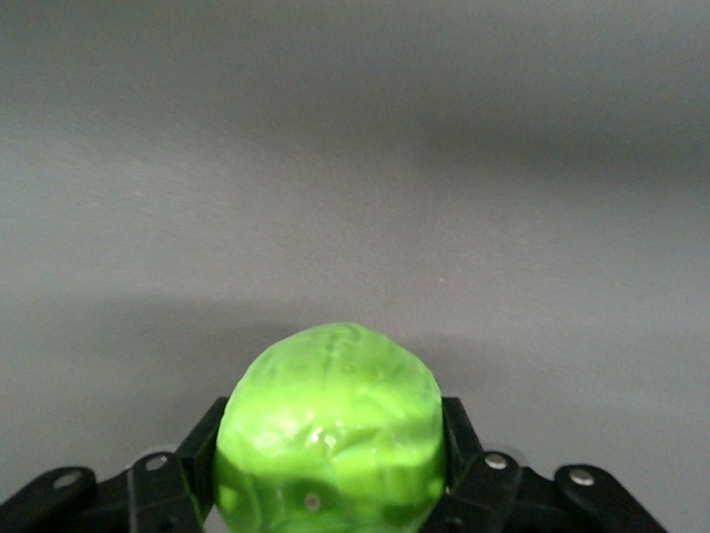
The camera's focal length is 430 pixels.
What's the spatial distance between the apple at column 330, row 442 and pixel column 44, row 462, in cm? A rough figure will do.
I'd say 23 centimeters.
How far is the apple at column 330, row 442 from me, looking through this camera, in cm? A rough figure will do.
Its depth is about 11 centimeters.
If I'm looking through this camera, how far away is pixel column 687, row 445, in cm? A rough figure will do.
23 centimeters, roughly.
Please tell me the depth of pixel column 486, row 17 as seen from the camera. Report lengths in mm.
231 millimeters.
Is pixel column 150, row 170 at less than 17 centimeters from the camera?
no
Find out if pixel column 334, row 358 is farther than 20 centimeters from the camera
no
